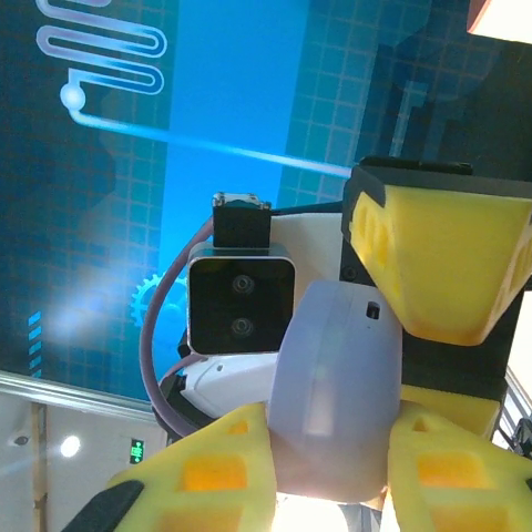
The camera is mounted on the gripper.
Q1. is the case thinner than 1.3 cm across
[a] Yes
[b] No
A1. [b]

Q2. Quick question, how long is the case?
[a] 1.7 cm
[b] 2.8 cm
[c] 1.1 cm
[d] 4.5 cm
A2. [d]

